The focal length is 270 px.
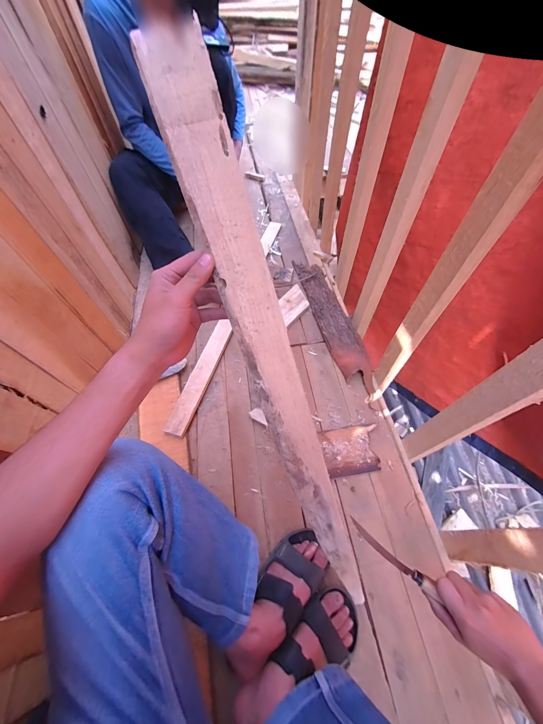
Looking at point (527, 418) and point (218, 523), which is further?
point (527, 418)

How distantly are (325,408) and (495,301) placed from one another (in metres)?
0.654

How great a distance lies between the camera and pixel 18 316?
47.8cm

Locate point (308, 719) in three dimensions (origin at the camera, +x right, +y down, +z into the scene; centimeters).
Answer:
(5.1, 48.9, 37.6)

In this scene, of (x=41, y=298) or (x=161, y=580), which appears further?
(x=41, y=298)

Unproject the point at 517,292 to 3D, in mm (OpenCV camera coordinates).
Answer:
(724, -206, 807)

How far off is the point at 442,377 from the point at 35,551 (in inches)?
47.67

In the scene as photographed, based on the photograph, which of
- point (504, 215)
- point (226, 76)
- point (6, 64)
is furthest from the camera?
point (226, 76)

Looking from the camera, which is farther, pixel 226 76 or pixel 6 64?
pixel 226 76

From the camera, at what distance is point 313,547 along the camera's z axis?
566 millimetres

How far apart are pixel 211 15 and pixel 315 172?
49.7 centimetres

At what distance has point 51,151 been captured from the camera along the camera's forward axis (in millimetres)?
636

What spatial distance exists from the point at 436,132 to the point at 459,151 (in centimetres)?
39.3

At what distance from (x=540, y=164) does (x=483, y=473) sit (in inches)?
50.47

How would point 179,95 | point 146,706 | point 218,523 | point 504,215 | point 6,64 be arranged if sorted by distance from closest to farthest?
point 179,95 → point 146,706 → point 504,215 → point 218,523 → point 6,64

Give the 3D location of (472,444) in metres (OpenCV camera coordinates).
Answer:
(0.751, 0.307, 1.024)

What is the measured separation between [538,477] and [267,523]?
85.2 cm

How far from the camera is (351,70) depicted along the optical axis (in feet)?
2.332

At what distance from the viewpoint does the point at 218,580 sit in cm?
39.5

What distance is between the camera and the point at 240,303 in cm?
30.1

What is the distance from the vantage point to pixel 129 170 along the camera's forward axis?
85.4cm

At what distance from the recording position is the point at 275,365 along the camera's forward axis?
0.337 m

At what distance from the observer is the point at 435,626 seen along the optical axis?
51.5 cm
